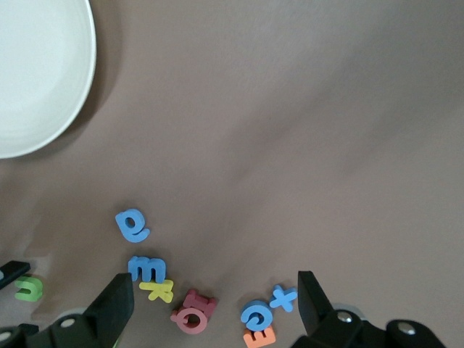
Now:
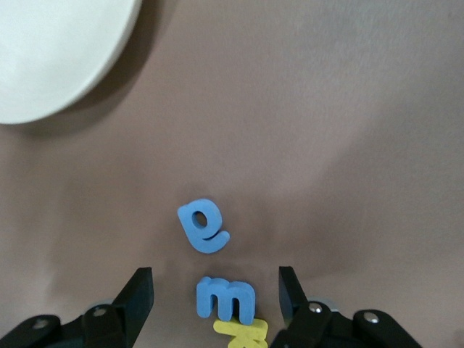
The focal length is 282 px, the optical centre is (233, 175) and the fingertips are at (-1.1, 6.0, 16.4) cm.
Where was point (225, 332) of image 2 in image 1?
[147, 288]
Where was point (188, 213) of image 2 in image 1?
[122, 219]
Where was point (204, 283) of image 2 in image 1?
[133, 260]
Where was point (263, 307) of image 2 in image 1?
[170, 272]
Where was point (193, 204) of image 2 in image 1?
[126, 213]
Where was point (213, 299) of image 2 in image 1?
[139, 269]
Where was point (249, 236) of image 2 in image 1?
[162, 232]
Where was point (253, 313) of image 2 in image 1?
[164, 276]
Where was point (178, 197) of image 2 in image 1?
[115, 208]
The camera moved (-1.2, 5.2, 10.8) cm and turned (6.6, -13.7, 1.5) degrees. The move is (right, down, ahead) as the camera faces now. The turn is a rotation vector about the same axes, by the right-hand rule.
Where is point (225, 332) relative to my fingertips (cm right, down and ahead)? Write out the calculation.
In image 1: (147, 288)
Lens distortion: small
Without the rotation = (147, 288) rotated by (-6.6, 13.7, -1.5) degrees = (218, 323)
Disparity in y = 323 - 332 = -9 px, too small to triangulate
Estimated depth ≈ 17.4 cm
Right of the camera = (x - centre x) · depth / focal length = (225 - 233) · 17.4 / 282 = -0.5 cm
Down from the camera = (y - centre y) · depth / focal length = (332 - 175) · 17.4 / 282 = 9.7 cm
From the fingertips = (right, down, depth) - fingertips = (-0.5, 9.7, 17.4) - (-1.1, 6.0, 16.4) = (0.6, 3.7, 1.0) cm
Is that point where the fingertips would close? no
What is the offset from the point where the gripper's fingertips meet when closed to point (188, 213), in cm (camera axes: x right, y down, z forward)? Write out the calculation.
In image 1: (122, 219)
Lens distortion: small
Without the rotation = (122, 219) rotated by (-6.6, 13.7, -1.5) degrees = (194, 251)
Disparity in y = 251 - 213 = 38 px
Pixels from centre = 251 - 175 = 76 px
Depth = (focal length · move down - pixels from centre · move ahead) / disparity = (282 · 5.2 - 76 · 10.8) / 38 = (1466.4 - 820.8) / 38 = 645.6 / 38 = 17.0 cm
Right of the camera = (x - centre x) · depth / focal length = (188 - 233) · 17.0 / 282 = -2.7 cm
Down from the camera = (y - centre y) · depth / focal length = (213 - 175) · 17.0 / 282 = 2.3 cm
From the fingertips = (right, down, depth) - fingertips = (-2.7, 2.3, 17.0) - (-1.1, 6.0, 16.4) = (-1.6, -3.7, 0.6) cm
Is that point where the fingertips would close? no
